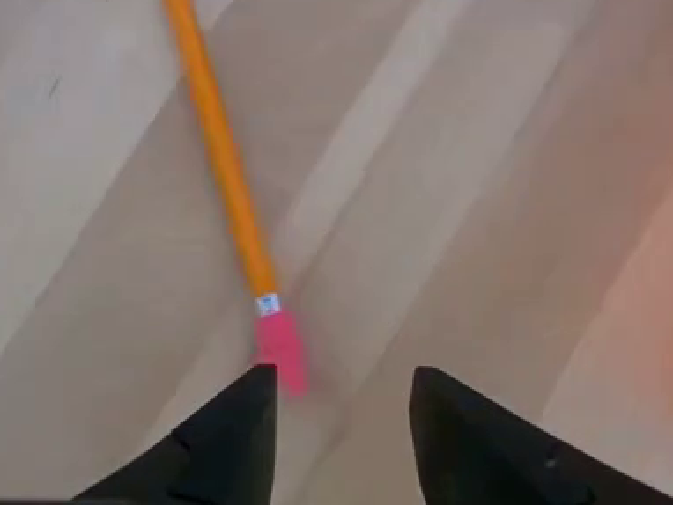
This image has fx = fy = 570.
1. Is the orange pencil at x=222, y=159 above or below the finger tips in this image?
The orange pencil at x=222, y=159 appears above the finger tips in the image.
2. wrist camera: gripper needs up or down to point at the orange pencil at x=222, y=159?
Up from the camera's view.
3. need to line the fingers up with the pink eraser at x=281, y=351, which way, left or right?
The pink eraser at x=281, y=351? left.
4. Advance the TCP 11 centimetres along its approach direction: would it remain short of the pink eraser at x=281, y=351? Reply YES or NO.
NO
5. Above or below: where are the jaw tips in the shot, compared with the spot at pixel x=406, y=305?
In the shot, the jaw tips are below the spot at pixel x=406, y=305.
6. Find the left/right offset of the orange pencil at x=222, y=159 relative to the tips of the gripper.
Just about 3.1 centimetres to the left.
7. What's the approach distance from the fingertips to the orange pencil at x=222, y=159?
Roughly 7.2 centimetres.
